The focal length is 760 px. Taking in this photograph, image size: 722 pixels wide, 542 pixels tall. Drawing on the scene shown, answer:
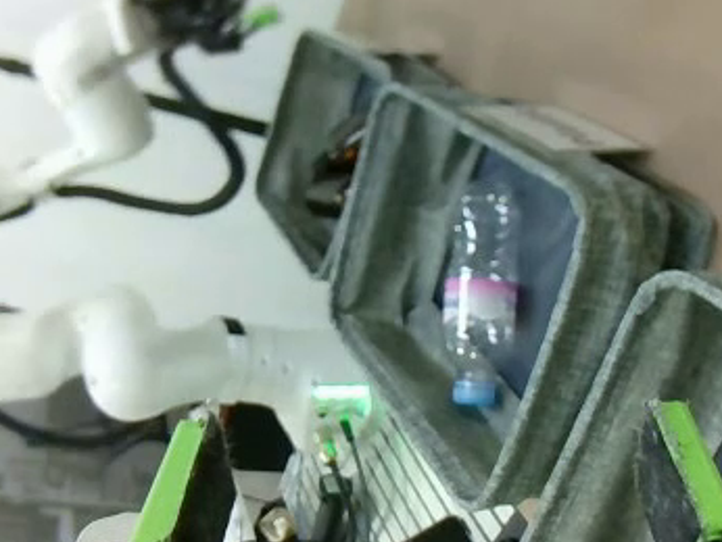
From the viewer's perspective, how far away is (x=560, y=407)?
0.427 metres

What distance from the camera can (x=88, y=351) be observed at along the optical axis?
95.5 cm

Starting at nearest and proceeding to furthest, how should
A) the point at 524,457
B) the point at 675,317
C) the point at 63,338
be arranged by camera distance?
the point at 675,317 → the point at 524,457 → the point at 63,338

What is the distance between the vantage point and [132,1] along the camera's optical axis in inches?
31.14

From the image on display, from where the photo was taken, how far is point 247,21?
783mm

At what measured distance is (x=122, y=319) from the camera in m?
0.953

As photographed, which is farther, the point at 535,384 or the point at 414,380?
the point at 414,380

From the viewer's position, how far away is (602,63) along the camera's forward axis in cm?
52.8

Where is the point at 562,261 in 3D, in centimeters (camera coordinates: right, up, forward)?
(14.6, 0.6, 53.6)

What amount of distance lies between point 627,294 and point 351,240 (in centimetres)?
31.6

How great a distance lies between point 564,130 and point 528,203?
0.296 feet

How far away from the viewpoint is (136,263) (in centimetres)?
176.4

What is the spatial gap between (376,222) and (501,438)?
0.227 metres

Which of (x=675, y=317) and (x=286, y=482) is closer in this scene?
(x=675, y=317)

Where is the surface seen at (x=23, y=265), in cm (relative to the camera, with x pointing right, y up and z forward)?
(-81.4, 0.2, 170.9)

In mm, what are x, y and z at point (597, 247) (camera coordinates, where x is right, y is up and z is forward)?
(126, 12, 389)

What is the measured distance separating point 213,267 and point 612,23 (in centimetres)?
141.0

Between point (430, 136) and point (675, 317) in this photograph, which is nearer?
point (675, 317)

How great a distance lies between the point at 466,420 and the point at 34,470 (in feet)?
11.413

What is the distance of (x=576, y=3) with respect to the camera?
1.834ft

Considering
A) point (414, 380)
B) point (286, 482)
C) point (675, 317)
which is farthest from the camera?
point (286, 482)

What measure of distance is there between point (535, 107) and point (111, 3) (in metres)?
0.508

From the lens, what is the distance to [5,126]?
1.494m
